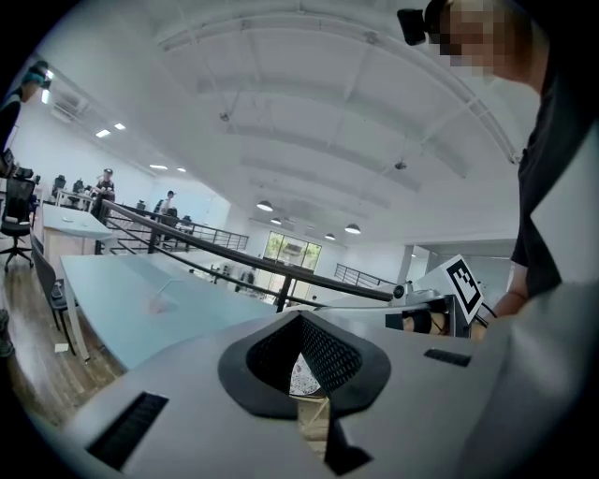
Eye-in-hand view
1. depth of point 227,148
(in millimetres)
Around 3747 millimetres.
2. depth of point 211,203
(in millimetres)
Around 5471 millimetres.
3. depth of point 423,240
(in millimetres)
Around 2927 millimetres.
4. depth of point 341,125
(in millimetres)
Around 2428 millimetres.
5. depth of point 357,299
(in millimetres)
Around 2571 millimetres.
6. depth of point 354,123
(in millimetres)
Around 2254 millimetres.
